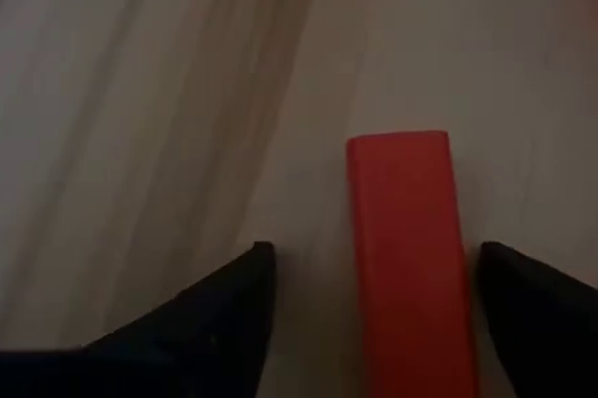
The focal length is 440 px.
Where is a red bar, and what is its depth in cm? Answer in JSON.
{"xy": [409, 268], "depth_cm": 8.6}
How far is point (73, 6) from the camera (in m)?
0.119
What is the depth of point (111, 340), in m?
0.061
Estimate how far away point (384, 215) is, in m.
0.087
